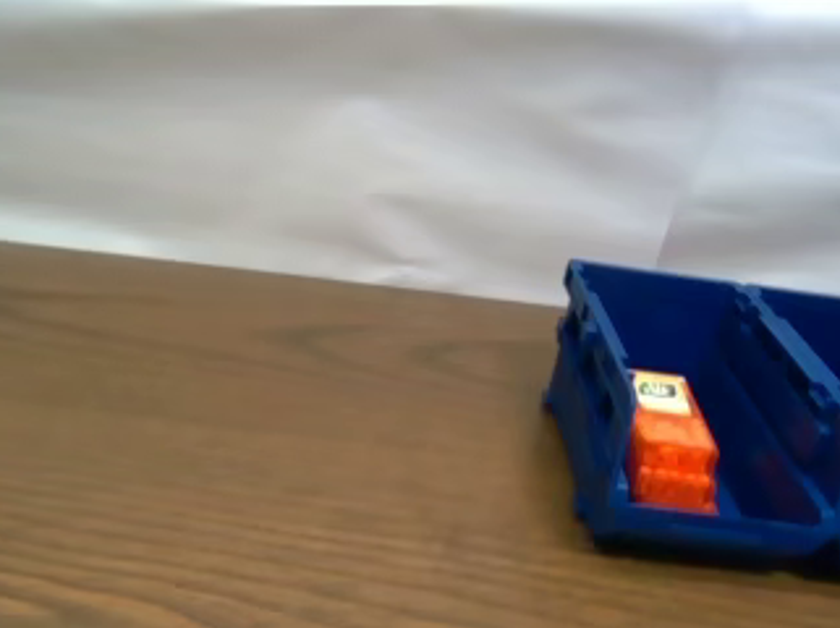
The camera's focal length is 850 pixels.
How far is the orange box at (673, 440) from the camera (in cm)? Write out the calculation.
Physical span: about 3.8 cm
Endpoints: (632, 439), (716, 443)
Apparent span = sqrt((716 - 632)^2 + (443 - 439)^2) = 84 px
Distance from the camera = focal length * physical span / apparent span = 850 * 3.8 / 84 = 38.5 cm
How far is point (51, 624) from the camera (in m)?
0.319
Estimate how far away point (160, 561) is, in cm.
35.4
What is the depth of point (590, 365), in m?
0.425
